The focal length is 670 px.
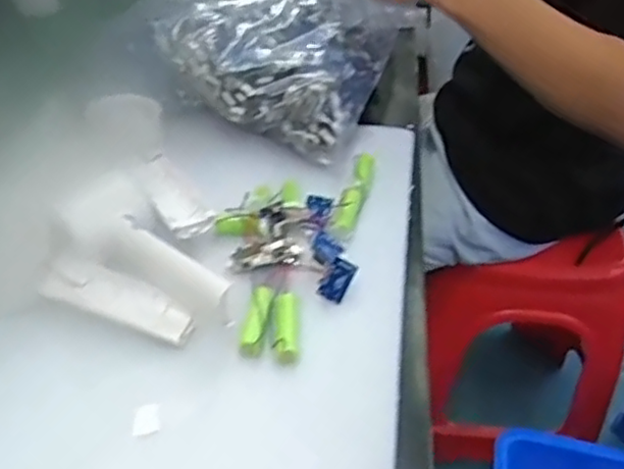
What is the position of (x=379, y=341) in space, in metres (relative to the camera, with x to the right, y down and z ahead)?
(0.043, 0.068, 0.423)

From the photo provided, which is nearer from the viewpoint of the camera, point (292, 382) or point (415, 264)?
point (292, 382)

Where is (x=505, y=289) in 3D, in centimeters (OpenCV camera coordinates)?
(28.2, 7.9, 97.2)

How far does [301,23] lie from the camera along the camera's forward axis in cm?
65.9

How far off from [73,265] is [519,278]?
698 mm

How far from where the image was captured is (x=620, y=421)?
1326 mm

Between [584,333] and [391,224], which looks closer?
[391,224]

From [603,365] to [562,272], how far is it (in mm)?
198

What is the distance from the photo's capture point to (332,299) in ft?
1.462

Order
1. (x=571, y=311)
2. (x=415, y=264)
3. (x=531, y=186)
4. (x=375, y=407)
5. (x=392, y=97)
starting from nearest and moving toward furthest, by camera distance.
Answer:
(x=375, y=407), (x=415, y=264), (x=392, y=97), (x=531, y=186), (x=571, y=311)

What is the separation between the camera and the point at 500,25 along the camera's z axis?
1.941 ft

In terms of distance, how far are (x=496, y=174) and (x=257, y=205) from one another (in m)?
0.453

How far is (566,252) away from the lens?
36.24 inches

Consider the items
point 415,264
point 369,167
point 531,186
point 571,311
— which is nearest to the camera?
point 415,264

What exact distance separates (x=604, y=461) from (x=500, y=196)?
1.267ft

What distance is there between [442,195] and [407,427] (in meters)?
0.540

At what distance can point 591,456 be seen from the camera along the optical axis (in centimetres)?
89.7

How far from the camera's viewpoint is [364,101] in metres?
0.632

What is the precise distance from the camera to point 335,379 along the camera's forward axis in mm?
407

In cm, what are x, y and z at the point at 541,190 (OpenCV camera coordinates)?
(29.5, -5.7, 85.5)

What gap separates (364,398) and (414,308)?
7.4cm

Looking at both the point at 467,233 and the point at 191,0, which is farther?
the point at 467,233

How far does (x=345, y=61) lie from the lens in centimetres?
62.0
